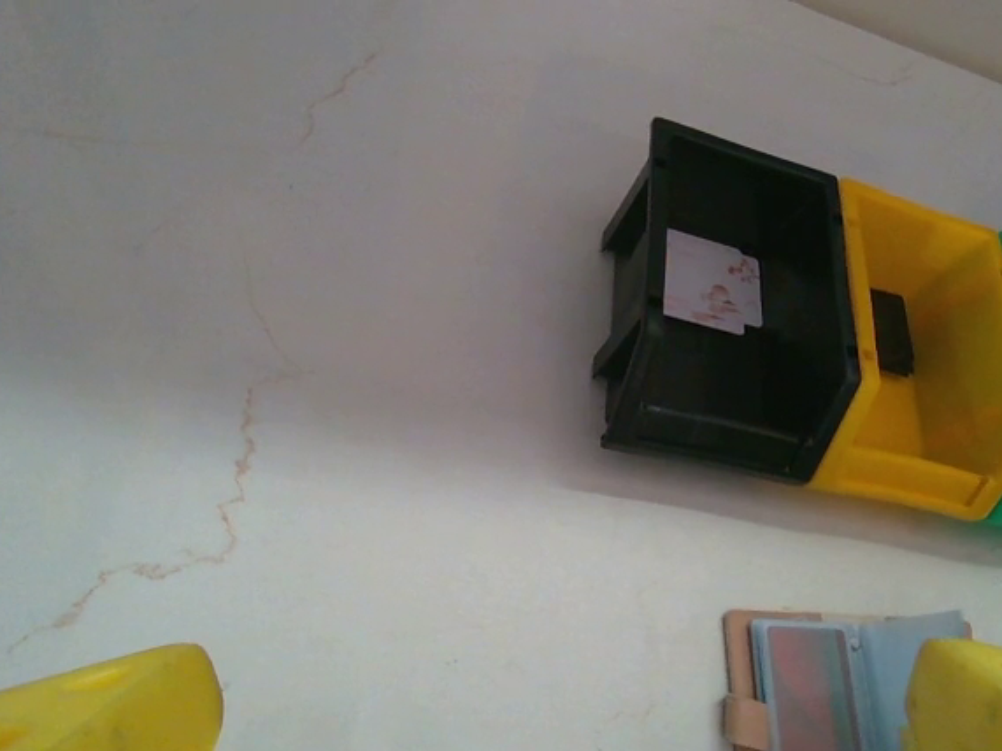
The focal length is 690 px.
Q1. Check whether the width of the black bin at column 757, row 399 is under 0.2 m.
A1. yes

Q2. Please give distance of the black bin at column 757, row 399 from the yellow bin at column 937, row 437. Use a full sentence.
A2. As the crow flies, the black bin at column 757, row 399 to the yellow bin at column 937, row 437 is 0.126 m.

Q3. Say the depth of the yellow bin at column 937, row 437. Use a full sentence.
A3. The camera is separated from the yellow bin at column 937, row 437 by 0.437 m.

